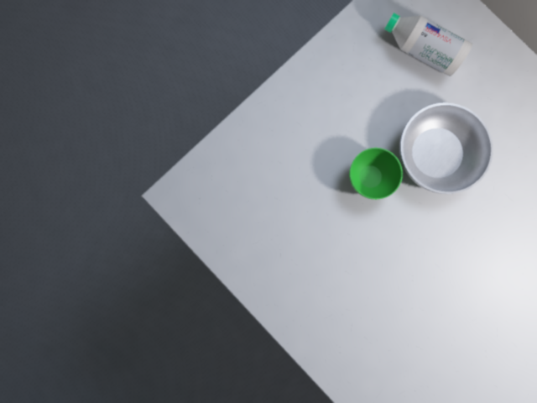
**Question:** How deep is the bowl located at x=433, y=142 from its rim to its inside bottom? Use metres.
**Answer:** 0.04 m

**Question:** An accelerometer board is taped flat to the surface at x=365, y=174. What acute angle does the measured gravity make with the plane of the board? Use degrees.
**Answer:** 89°

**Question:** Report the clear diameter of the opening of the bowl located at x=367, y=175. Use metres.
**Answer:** 0.08 m

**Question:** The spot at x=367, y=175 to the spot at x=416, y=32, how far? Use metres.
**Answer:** 0.25 m

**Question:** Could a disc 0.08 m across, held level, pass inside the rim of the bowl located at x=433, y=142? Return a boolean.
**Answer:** true

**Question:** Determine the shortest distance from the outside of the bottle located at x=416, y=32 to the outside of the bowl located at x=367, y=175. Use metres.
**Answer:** 0.17 m

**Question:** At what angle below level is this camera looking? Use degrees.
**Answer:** 85°

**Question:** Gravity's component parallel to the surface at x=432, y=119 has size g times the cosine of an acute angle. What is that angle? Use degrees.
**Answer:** 54°

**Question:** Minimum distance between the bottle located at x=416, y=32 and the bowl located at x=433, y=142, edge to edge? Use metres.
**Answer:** 0.05 m

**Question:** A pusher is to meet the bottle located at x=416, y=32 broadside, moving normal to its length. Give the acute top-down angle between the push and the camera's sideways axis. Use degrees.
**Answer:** 61°

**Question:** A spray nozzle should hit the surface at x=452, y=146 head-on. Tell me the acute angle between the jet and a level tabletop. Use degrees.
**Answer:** 90°

